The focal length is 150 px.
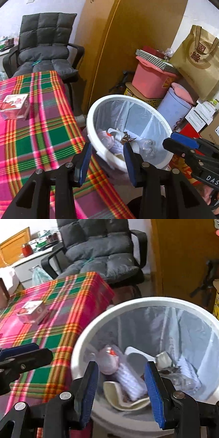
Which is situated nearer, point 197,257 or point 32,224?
point 197,257

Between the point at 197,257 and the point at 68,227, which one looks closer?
the point at 197,257

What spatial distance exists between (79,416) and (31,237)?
1.220 m

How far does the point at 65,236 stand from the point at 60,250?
0.234ft

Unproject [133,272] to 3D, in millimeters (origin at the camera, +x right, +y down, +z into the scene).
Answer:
(77, -184, 474)

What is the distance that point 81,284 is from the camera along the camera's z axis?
35.1 centimetres

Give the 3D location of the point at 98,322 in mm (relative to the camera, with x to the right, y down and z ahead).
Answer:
(-17, -9, 225)

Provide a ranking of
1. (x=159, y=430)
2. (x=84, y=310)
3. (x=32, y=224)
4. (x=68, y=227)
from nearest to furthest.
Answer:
(x=159, y=430) < (x=84, y=310) < (x=68, y=227) < (x=32, y=224)

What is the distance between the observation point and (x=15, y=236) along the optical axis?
847 mm

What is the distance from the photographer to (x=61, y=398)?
72mm

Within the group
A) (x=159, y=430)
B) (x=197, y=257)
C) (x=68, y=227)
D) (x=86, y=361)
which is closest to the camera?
(x=159, y=430)

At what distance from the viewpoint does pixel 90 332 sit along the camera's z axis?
0.216 metres

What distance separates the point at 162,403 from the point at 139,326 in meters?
0.194

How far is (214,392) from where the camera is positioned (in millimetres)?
111

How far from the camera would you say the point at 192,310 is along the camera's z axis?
204mm

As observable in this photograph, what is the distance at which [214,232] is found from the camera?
0.301 m

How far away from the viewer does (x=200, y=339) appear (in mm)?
207

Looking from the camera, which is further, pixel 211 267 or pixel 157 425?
pixel 211 267

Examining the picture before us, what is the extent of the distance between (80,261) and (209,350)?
2.000 feet

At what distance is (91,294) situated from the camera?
1.039 feet

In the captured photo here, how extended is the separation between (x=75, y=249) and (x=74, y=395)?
0.700m

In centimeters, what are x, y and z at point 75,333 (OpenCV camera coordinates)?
(-5.2, 0.7, 22.8)

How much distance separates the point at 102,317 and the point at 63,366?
0.300 feet
